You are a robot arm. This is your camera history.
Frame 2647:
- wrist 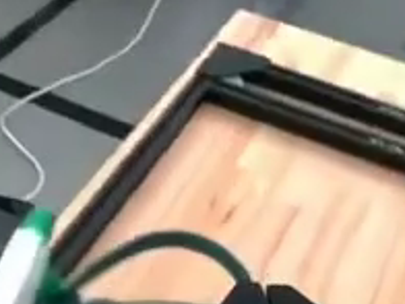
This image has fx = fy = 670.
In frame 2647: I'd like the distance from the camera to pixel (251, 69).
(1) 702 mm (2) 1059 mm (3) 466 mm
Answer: 1
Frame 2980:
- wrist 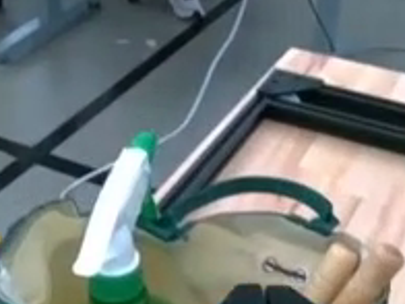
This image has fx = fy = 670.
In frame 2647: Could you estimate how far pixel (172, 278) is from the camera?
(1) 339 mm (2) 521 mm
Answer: 2
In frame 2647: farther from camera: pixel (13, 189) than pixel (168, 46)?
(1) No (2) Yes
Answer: 1
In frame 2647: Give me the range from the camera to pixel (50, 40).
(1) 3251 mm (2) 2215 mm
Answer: 2
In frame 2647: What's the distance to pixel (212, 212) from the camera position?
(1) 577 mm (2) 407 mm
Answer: 1
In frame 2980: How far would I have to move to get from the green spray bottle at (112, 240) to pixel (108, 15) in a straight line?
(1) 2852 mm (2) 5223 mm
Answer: 1
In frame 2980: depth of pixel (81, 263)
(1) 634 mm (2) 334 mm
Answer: 2
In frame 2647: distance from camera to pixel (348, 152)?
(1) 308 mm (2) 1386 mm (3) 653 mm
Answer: 3
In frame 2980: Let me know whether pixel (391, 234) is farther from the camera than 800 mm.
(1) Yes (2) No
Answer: 2
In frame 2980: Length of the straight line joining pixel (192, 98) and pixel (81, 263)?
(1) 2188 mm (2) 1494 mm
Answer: 1
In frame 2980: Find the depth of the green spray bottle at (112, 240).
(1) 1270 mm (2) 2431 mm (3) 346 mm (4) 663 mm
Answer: 3
